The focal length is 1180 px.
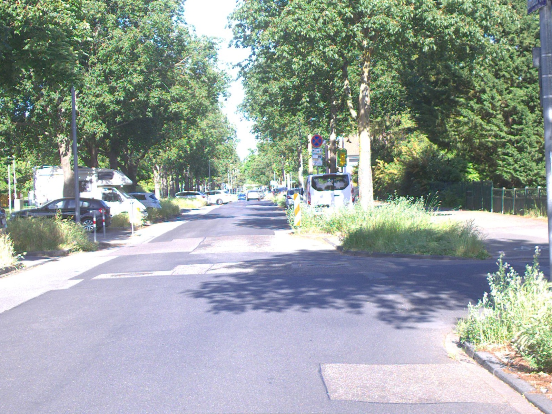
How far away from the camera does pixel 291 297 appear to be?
1610cm

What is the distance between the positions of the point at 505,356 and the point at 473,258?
1338cm

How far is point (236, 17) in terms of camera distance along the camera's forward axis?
124ft

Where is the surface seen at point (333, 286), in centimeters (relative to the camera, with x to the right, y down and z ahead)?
(86, 119, 1770)

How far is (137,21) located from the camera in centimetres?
4973

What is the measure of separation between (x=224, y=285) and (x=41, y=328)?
520 cm

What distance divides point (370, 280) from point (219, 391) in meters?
9.85

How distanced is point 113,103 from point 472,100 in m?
15.6

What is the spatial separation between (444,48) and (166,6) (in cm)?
1769

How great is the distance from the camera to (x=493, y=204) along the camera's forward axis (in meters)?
46.8

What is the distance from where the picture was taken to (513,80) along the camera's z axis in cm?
4280

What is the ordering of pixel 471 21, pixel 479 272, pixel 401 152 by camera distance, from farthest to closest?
pixel 401 152
pixel 471 21
pixel 479 272

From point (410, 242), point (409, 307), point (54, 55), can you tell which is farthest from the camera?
point (54, 55)

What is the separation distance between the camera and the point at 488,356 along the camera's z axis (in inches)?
409

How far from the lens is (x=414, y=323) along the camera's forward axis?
13.3m

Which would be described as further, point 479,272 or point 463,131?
point 463,131

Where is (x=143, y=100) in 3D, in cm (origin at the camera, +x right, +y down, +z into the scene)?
(-588, -470, 5243)

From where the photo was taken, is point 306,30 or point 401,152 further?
point 401,152

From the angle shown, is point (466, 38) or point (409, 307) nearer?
point (409, 307)

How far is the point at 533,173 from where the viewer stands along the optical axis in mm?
42799

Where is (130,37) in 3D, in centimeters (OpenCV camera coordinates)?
(-579, -669, 4688)

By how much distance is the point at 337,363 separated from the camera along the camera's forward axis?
10.4 m

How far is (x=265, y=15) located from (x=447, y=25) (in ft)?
16.9
